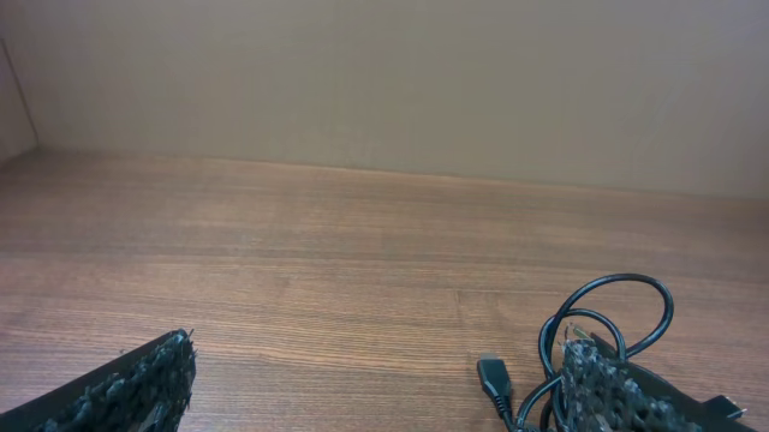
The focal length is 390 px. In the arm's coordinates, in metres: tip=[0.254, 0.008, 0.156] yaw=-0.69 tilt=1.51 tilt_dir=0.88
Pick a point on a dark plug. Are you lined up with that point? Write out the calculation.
Dark plug: pixel (495, 378)
Spot straight below the gripper: below the image
Error right in the image ≈ 0.091 m
Error up in the image ≈ 0.122 m
Image right, in the arm's axes = (cos(yaw), sin(yaw)) = (cos(-0.69), sin(-0.69)) = (0.771, -0.637)
Image up, in the arm's axes = (-sin(yaw), cos(yaw)) = (0.637, 0.771)
Move = error right × image right + error up × image up = 0.091 × (0.771, -0.637) + 0.122 × (0.637, 0.771) = (0.148, 0.036) m
Goal = tip + move = (0.254, 0.008) + (0.148, 0.036) = (0.402, 0.044) m
Distance to move = √(0.148² + 0.036²) = 0.152 m
Lined up (within 0.02 m)? 0.152 ≥ 0.02, so no
